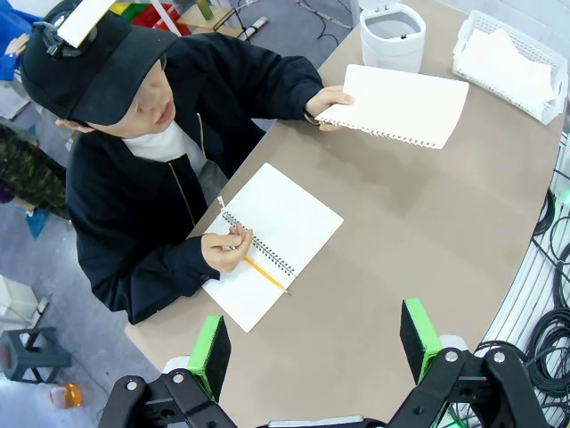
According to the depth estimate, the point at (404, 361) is 51.5 cm from the camera.
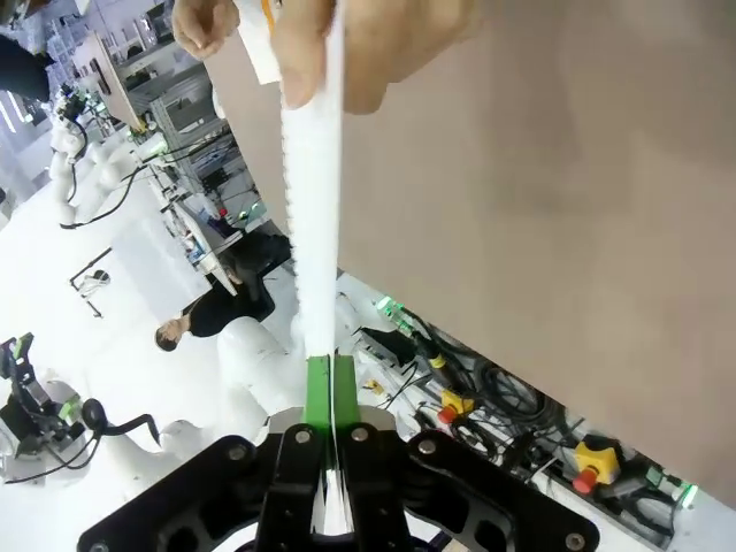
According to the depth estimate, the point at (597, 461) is 66.8 cm from the camera.
